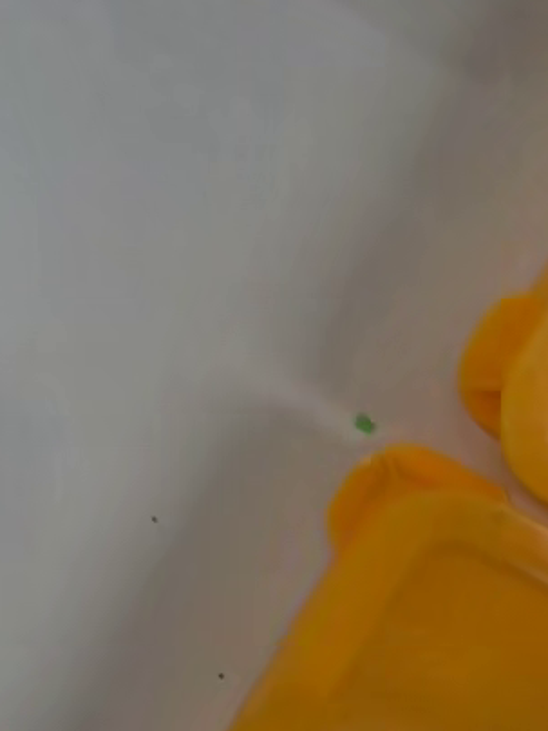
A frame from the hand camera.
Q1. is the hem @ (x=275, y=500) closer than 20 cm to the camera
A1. I can't tell, because I don't see any hem.

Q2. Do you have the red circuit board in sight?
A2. no

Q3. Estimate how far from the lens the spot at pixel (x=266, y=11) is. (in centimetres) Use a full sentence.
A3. By my estimate, the spot at pixel (x=266, y=11) is 22.1 cm from the camera.

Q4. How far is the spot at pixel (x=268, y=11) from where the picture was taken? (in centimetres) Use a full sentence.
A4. The camera sees the spot at pixel (x=268, y=11) at a depth of 22.1 cm.

